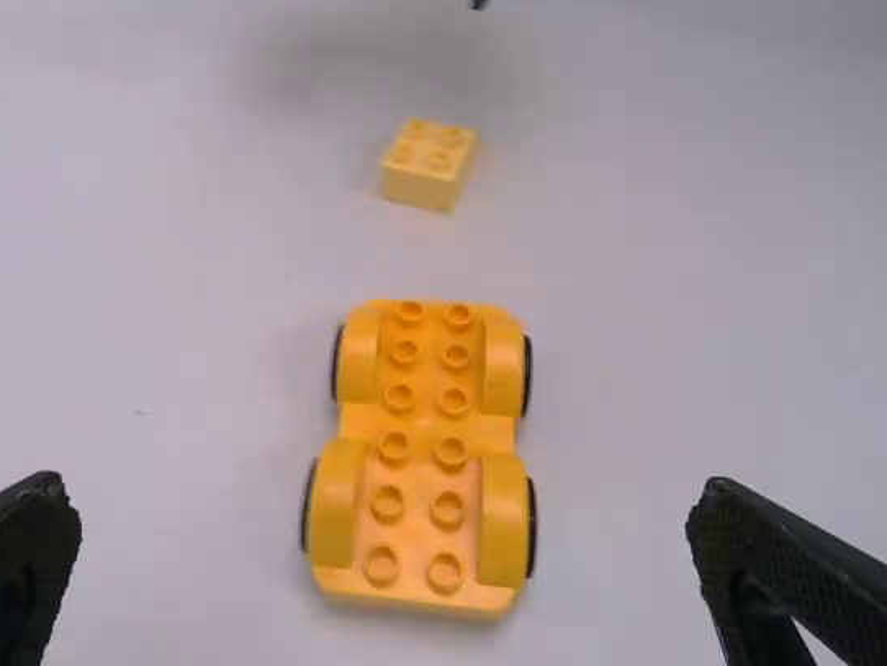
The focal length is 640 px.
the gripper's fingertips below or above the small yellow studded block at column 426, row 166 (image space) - Below.
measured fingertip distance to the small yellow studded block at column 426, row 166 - 0.188 m.
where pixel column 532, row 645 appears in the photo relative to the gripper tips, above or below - Below.
